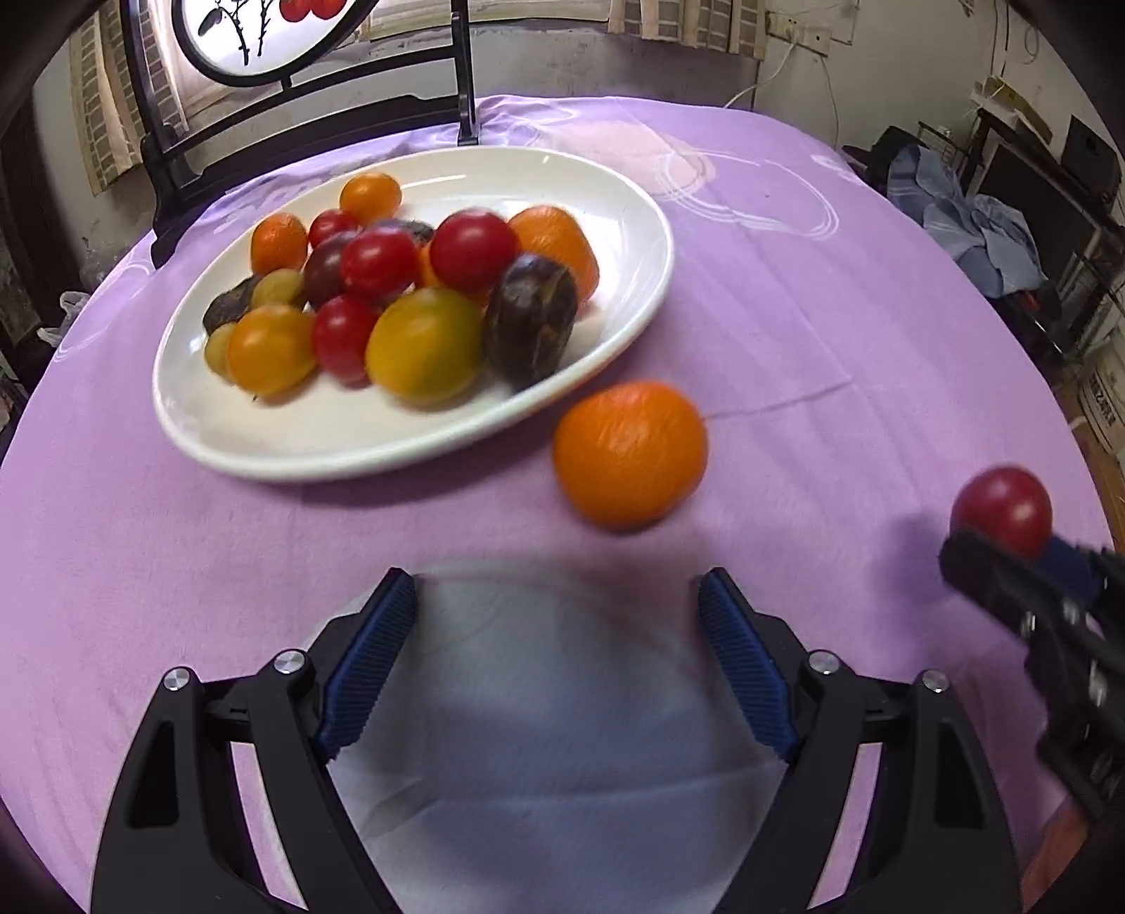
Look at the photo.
Operator: To reach the white plate at pixel 330,433, which way would the orange at pixel 631,448 need to slide across the image, right or left?
Robot: Left
Operator: Does the width of the orange at pixel 631,448 fall short of 4 inches?
Robot: Yes
